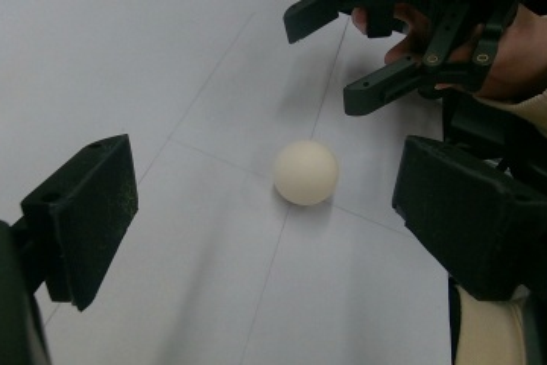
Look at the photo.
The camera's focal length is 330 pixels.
**Looking at the picture, what's the actual width of the ball, in centimeters? Reply in plain English.**
About 3.8 cm across.

